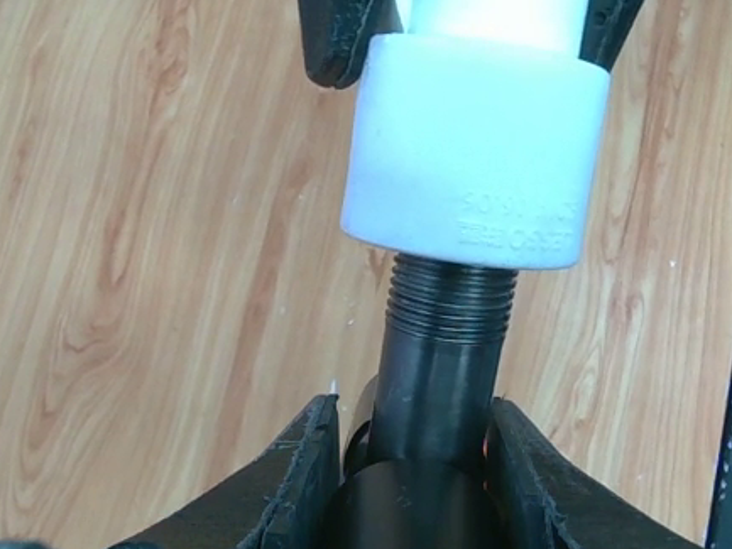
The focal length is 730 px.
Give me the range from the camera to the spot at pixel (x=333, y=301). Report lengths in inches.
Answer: 16.7 inches
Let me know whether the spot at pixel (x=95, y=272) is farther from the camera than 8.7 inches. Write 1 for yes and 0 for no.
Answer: 1
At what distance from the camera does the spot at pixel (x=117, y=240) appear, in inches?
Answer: 17.9 inches
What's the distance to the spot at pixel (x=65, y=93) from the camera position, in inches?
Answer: 19.2 inches
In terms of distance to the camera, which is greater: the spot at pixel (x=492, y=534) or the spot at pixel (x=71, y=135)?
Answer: The spot at pixel (x=71, y=135)
